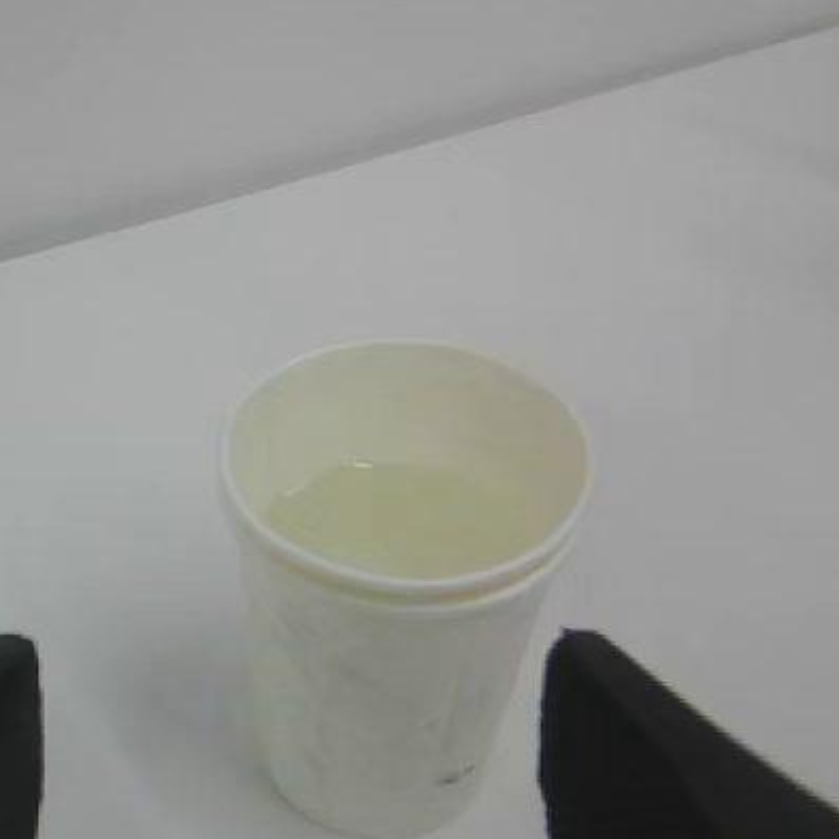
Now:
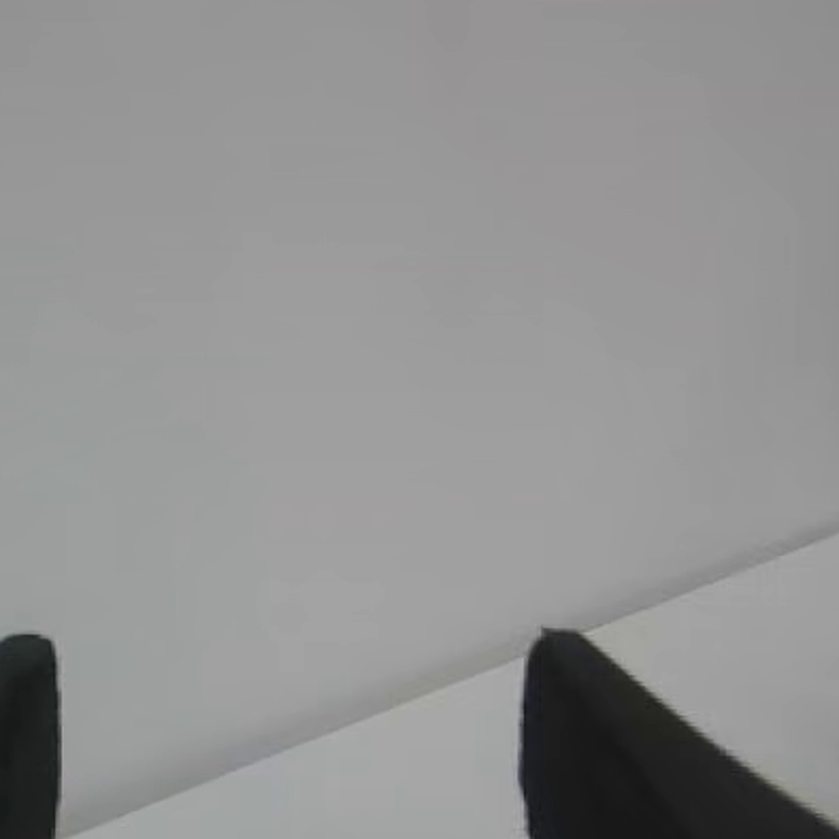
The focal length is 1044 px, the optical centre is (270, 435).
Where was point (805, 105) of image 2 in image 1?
out of view
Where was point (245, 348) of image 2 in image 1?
out of view
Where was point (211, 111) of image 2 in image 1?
out of view
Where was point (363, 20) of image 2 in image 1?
out of view
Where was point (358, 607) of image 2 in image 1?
[319, 27]
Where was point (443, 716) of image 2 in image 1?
[414, 178]
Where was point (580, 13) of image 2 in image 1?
out of view
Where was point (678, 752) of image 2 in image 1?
on the gripper
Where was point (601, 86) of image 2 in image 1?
out of view
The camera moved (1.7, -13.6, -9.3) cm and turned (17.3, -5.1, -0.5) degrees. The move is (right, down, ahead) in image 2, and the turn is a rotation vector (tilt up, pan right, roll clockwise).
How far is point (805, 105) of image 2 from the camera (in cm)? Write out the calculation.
Same point in image 1: out of view, so can't triangulate
Depth by eye: about 64.4 cm
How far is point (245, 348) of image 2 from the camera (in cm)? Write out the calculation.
Same point in image 1: out of view, so can't triangulate
Depth by eye: about 50.8 cm
